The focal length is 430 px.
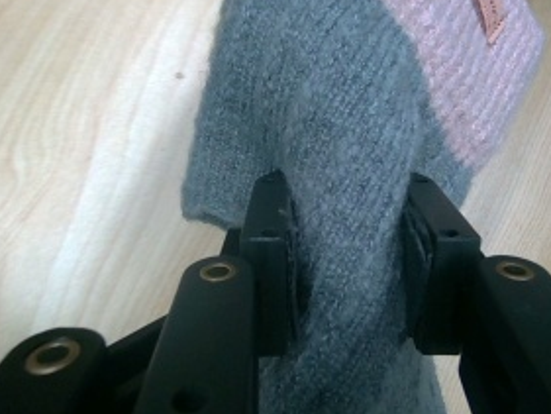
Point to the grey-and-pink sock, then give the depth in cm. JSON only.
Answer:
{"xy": [357, 126], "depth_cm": 9.1}

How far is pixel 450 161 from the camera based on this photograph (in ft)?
0.379

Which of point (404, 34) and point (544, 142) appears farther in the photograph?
point (544, 142)

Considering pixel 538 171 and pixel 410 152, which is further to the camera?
pixel 538 171

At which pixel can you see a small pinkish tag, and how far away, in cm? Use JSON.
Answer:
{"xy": [487, 8], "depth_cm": 10.9}

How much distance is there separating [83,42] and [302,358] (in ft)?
0.708

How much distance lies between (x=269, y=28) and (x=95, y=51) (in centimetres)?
16.6

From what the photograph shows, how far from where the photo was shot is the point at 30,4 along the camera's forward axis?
0.237 m

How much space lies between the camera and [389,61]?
95 millimetres

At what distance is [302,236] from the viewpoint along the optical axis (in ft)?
0.306

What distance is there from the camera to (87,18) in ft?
0.776

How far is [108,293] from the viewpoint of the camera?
211 millimetres

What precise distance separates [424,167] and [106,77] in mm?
183

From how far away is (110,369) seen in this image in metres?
0.066

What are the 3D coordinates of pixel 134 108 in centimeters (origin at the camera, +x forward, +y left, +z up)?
(22.8, 7.3, 5.1)

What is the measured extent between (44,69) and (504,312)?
0.806ft

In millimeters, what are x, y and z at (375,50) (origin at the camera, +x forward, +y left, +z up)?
(95, -23, 35)

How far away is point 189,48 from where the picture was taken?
9.22 inches
